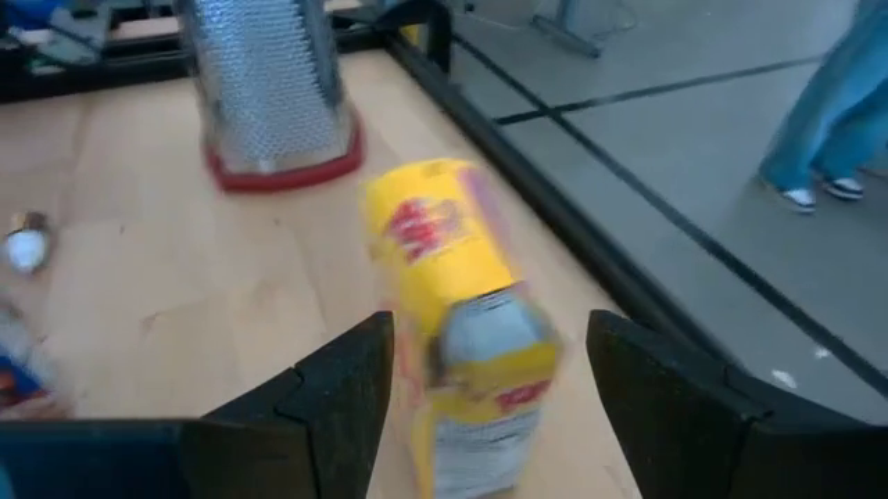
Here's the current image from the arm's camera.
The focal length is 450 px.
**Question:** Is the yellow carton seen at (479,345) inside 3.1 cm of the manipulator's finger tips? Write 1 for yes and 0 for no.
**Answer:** 1

